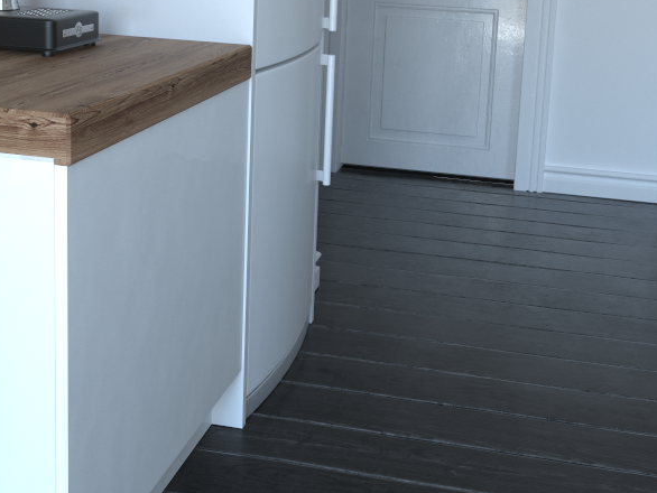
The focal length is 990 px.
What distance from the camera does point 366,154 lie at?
4.49 m

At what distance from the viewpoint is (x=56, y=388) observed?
1.48 m

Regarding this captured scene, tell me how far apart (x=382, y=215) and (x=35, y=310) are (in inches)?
99.5

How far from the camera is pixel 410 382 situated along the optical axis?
2.58m

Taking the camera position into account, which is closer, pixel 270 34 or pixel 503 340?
pixel 270 34

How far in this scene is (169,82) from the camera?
65.2 inches

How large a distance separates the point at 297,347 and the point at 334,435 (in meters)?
0.41

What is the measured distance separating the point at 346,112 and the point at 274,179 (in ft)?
7.24

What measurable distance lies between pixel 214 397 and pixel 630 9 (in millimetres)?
2676

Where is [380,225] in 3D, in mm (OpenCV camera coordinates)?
(197, -80, 3765)

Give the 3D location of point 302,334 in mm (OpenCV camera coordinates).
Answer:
(-70, 231, 2753)

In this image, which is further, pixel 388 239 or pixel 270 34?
pixel 388 239

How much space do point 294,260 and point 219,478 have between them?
23.1 inches

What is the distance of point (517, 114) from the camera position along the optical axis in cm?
427

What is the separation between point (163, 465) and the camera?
1.90 meters

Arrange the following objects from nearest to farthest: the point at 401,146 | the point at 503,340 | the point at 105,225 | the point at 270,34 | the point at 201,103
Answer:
the point at 105,225, the point at 201,103, the point at 270,34, the point at 503,340, the point at 401,146

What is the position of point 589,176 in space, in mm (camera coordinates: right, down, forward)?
(1119, -296, 4215)

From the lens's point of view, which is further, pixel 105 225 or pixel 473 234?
pixel 473 234

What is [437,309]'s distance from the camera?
3.03m

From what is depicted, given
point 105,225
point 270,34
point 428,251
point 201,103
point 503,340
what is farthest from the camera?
point 428,251

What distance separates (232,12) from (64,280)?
0.84m

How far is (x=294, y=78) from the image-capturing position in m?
2.32

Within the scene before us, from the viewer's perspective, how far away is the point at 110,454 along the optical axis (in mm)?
1658
